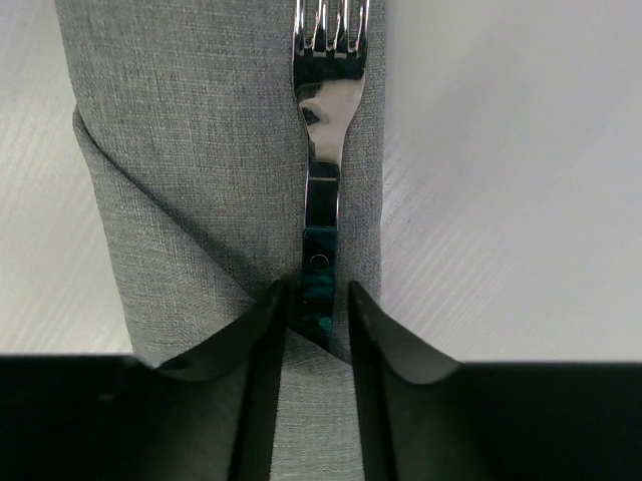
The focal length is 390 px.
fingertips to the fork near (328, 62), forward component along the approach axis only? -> 0.042 m
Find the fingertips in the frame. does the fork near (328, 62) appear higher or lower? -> higher
